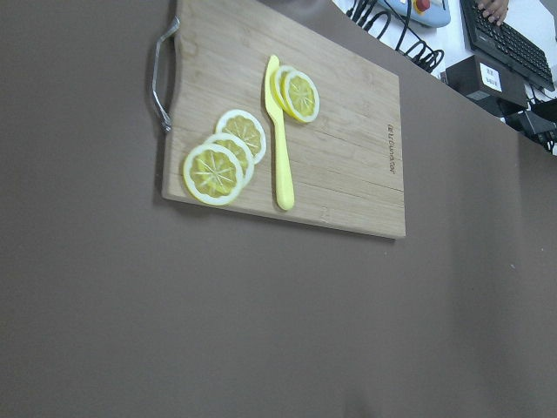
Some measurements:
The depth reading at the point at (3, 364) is 28.4 centimetres.
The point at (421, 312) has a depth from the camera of 56.2 centimetres.
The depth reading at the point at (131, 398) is 32.9 centimetres.
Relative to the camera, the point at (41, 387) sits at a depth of 29.4 centimetres.
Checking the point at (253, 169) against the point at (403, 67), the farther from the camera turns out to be the point at (403, 67).
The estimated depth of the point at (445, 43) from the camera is 91.4 centimetres.
